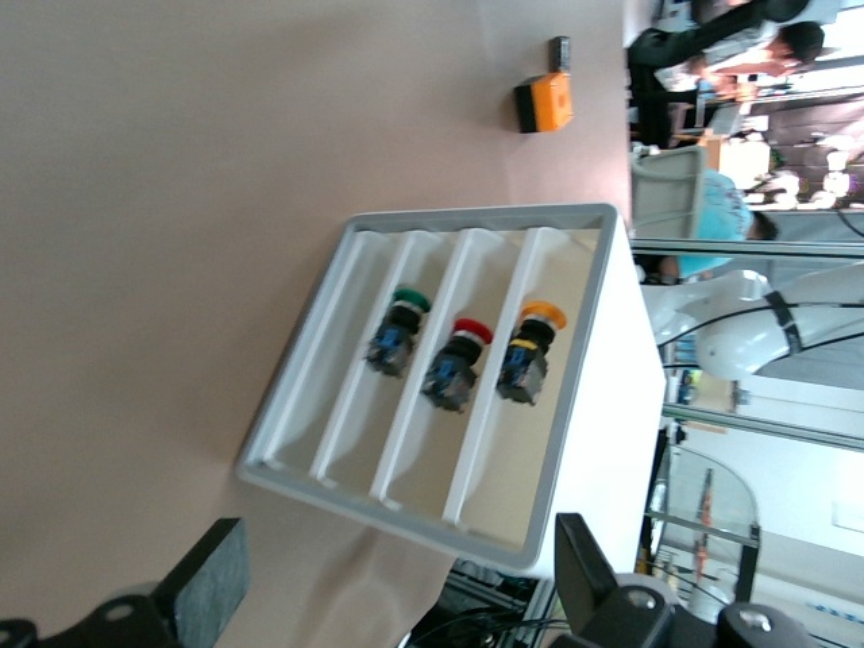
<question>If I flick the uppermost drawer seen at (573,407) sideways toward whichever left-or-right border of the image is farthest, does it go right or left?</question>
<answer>left</answer>
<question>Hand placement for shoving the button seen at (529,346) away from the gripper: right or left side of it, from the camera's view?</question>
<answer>left</answer>
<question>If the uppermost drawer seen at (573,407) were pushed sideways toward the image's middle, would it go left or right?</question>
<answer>left</answer>
